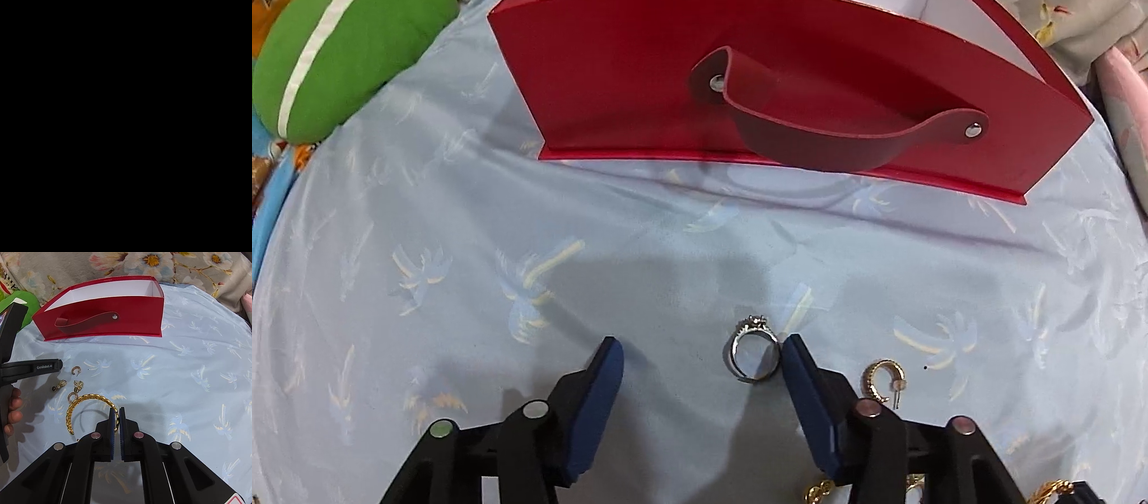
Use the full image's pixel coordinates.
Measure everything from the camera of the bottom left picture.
Okay, how far behind the spot at <214, 387> does the spot at <22, 328> sit?
[1] 482 mm [2] 81 mm [3] 266 mm [4] 147 mm
Answer:
[3]
What's the depth to the spot at <206, 391>?
[1] 165 mm [2] 243 mm [3] 358 mm
Answer:
[1]
Note to self: check how much farther the spot at <201, 432> is from the camera than the spot at <131, 449>.
[1] 62 mm [2] 31 mm [3] 122 mm [4] 241 mm
Answer:
[1]
Is the spot at <105, 427> farther from the camera than the spot at <128, 454>?
[1] No [2] Yes
Answer:
[2]
